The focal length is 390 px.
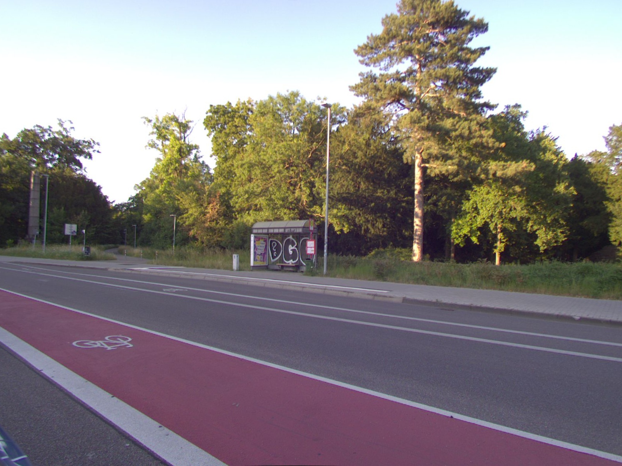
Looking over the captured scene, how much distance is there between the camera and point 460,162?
1267 inches

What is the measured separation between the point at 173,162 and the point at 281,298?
1823 inches

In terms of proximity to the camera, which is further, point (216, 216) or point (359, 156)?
point (359, 156)

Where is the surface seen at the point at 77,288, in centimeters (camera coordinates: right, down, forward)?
(-821, 191, 1333)

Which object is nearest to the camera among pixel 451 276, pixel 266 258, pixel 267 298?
pixel 267 298

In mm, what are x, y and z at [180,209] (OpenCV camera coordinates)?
(-13356, -2287, 39109)

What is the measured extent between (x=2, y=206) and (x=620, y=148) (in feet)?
250

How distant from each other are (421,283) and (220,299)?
9005 mm

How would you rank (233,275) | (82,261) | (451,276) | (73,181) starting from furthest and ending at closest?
(73,181) > (82,261) > (233,275) > (451,276)

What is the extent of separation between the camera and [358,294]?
42.9 feet

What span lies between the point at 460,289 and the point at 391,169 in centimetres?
3271

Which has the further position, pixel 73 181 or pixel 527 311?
pixel 73 181

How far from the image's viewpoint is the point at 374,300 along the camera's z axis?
498 inches

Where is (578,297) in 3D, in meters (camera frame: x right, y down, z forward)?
(8.85, 2.08, 13.23)

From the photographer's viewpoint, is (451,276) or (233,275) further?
(233,275)

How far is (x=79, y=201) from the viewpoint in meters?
58.1

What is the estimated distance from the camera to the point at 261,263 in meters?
23.9

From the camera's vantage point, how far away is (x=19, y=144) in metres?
56.1

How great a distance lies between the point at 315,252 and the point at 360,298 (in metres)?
7.50

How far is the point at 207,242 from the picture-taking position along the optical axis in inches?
1470

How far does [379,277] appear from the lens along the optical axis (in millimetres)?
17892

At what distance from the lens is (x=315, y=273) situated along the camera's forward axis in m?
20.0

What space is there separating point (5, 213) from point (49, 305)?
57.6 metres
